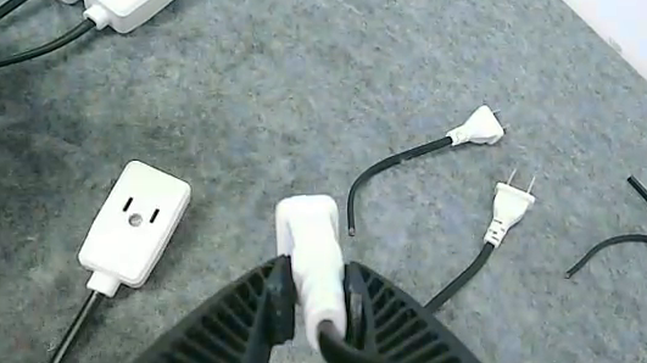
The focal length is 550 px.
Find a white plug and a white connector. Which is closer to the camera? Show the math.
White plug: at (134, 224), depth: about 23.6 cm
White connector: at (305, 218), depth: about 13.9 cm
Compare the depths: 13.9 < 23.6
Closer to the camera: white connector
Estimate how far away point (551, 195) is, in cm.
35.9
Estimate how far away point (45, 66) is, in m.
0.272
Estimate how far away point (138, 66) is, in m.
0.289
